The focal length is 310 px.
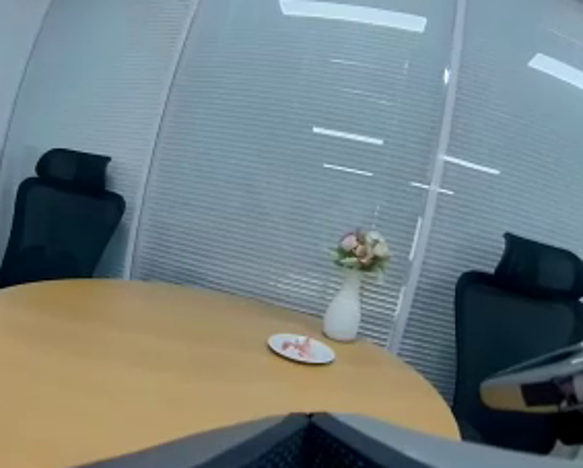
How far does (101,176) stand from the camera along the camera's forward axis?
1137 mm

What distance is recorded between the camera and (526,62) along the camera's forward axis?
95.7 cm

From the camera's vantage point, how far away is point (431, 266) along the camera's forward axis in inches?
40.25

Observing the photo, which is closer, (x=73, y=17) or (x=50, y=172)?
(x=50, y=172)

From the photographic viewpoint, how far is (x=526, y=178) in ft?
3.162

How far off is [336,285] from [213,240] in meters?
0.492

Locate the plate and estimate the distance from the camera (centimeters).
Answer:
[301, 351], 66.3 centimeters

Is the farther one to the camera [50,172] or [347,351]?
[50,172]

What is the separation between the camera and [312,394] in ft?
1.595

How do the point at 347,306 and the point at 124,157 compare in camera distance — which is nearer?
the point at 347,306

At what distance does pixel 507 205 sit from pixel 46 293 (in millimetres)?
1423

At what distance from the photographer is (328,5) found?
3.582 ft

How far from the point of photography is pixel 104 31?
1273 mm

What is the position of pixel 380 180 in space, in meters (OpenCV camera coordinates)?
(0.309, -0.189, 1.057)

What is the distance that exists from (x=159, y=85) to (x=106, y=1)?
0.723 metres

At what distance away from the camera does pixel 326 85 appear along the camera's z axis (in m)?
1.091

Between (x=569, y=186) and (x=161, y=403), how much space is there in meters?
1.403

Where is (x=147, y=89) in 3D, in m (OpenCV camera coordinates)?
(-0.619, -0.626, 1.215)
